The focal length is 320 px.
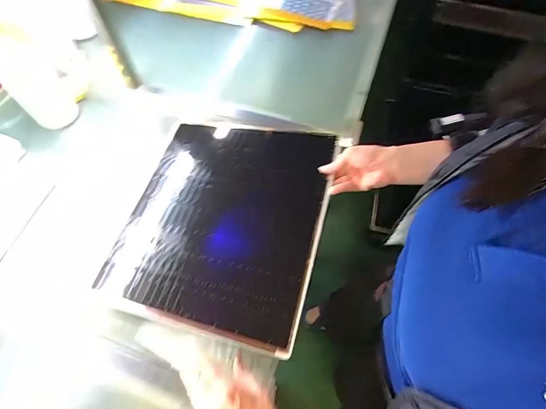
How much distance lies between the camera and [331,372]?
1.16 meters

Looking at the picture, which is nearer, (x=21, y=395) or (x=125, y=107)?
(x=21, y=395)

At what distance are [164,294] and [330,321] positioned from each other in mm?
894

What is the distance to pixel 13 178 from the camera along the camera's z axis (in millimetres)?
641

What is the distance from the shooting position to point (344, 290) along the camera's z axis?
1247 mm

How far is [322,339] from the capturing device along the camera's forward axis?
1.21m

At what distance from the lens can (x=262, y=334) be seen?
434 mm

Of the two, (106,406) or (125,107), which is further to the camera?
(125,107)

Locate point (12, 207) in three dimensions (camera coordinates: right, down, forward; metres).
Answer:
(-0.518, 0.006, 0.629)

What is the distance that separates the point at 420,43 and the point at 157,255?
136.0cm

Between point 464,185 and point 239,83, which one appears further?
point 239,83

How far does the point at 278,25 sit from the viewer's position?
0.86 metres

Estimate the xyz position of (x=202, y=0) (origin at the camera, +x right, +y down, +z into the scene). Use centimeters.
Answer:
(-20.1, -58.3, 90.3)

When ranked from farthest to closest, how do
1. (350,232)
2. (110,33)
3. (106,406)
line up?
(350,232)
(110,33)
(106,406)

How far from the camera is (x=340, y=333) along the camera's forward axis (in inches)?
47.65

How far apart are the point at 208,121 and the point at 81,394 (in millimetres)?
521

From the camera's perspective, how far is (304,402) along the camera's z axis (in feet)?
3.69

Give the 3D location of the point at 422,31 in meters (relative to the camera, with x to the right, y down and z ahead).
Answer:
(0.594, -0.692, 1.262)

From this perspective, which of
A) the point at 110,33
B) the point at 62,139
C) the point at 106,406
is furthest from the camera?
the point at 62,139

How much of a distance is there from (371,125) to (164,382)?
146.8 cm

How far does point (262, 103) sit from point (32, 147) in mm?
769

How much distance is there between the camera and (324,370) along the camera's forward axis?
116.6 cm

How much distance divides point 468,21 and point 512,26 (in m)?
0.24
